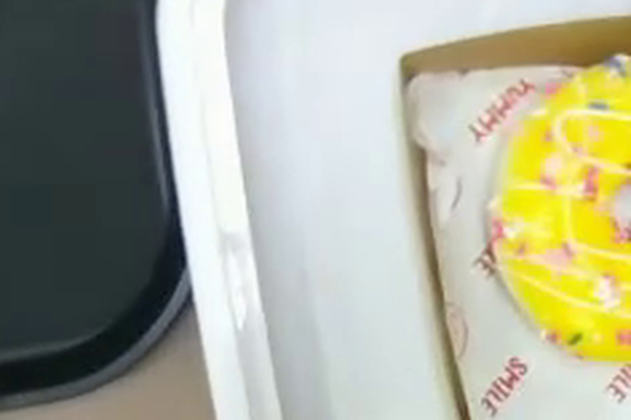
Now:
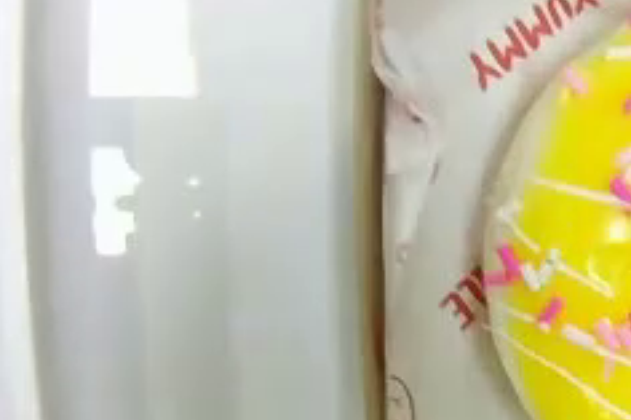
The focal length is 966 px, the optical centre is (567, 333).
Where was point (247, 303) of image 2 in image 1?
[367, 275]
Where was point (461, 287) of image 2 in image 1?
[483, 254]
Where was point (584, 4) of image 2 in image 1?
[527, 88]
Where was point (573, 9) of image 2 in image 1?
[522, 92]
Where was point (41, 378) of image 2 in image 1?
[262, 319]
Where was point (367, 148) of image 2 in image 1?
[418, 182]
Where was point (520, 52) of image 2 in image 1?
[496, 121]
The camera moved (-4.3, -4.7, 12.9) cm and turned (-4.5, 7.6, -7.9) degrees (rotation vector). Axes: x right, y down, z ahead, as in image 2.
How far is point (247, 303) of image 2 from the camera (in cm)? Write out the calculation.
Match in image 1: (367, 275)
Lens distortion: too large to triangulate
Depth ≈ 15.7 cm
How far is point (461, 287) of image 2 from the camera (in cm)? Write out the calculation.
Match in image 1: (483, 254)
Lens distortion: small
Without the rotation = (483, 254) rotated by (4.5, -7.6, 7.9) degrees = (368, 155)
Parallax in y = 155 − 287 = -132 px
Pixels from centre = 155 − 333 = -178 px
Depth = (focal length × move down − pixels from centre × move ahead) ÷ parallax = (966 × (-4.7) − (-178) × 12.9) ÷ (-132) = (-4540.2 − (-2296.2)) ÷ (-132) = -2244 ÷ (-132) = 17.0 cm
